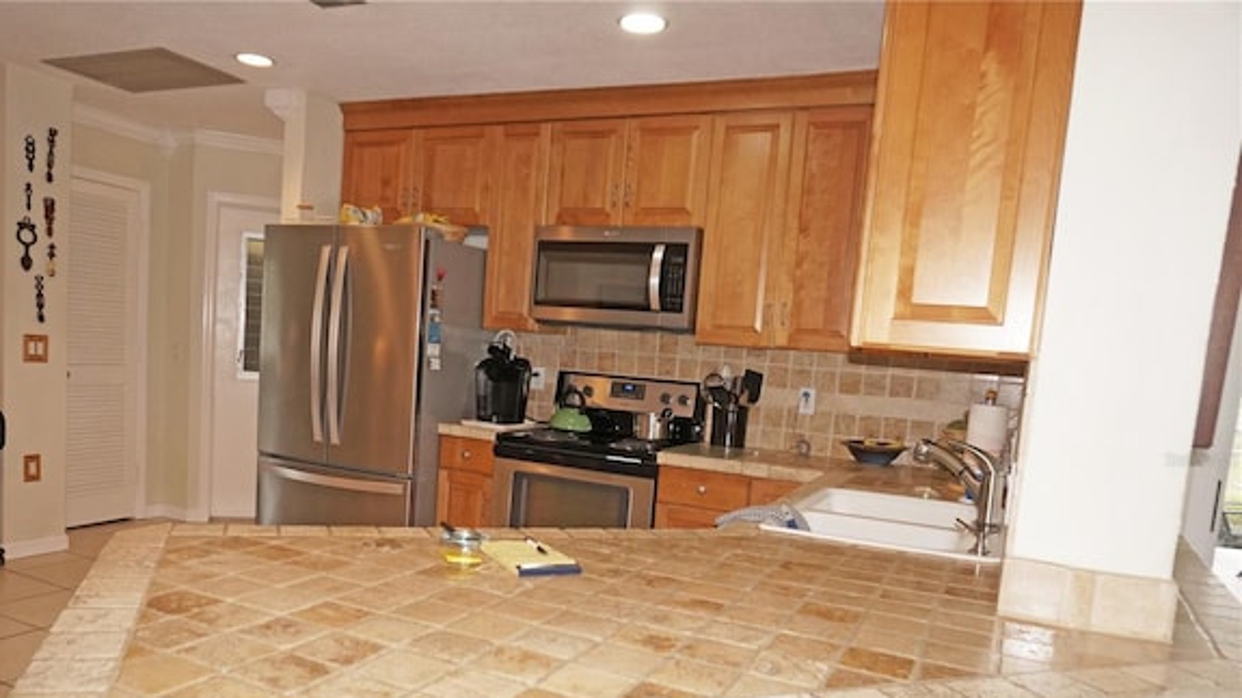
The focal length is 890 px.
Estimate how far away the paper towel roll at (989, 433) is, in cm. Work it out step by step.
Edge pixels: (991, 402), (991, 455)
Physical span ~ 18.6 cm
Span in pixels = 455 - 402 = 53 px
Depth = focal length * physical span / span in pixels = 890 * 18.6 / 53 = 312.3 cm
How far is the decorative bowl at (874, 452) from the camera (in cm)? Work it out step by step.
Edge pixels: (843, 444), (906, 450)
Physical span ~ 25.6 cm
Span in pixels = sqrt((906 - 843)**2 + (450 - 444)**2) = 63 px
Depth = focal length * physical span / span in pixels = 890 * 25.6 / 63 = 361.7 cm
